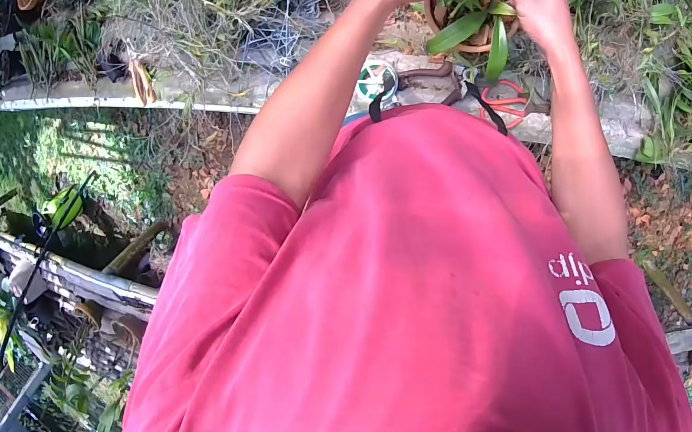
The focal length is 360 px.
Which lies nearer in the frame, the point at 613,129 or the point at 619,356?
the point at 619,356

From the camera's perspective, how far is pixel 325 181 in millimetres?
422

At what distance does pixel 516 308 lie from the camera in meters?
0.21

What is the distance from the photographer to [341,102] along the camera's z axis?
35.5cm

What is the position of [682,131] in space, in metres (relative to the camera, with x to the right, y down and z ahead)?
(0.802, -0.176, 0.571)

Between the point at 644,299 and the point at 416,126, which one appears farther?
the point at 416,126

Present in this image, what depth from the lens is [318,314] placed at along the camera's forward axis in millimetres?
208

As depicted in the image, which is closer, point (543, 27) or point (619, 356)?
point (619, 356)

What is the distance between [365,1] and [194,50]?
0.42m

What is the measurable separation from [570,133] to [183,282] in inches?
16.26

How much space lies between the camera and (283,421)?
162 mm

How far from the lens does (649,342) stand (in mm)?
200

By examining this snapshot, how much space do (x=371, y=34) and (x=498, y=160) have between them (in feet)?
0.61

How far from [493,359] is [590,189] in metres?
0.27

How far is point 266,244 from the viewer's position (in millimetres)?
277

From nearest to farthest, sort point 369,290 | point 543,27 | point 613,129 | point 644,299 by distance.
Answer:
1. point 369,290
2. point 644,299
3. point 543,27
4. point 613,129

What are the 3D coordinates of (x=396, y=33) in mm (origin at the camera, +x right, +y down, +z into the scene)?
(93, -354, 639)

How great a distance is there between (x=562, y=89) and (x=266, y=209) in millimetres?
345

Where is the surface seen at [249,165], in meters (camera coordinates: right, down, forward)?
(-0.088, -0.044, 0.318)

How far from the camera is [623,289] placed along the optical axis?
257 mm

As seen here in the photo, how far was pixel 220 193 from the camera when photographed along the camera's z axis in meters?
0.31

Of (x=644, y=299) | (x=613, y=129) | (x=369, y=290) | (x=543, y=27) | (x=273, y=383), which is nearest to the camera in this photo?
(x=273, y=383)

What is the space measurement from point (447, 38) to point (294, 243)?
13.54 inches
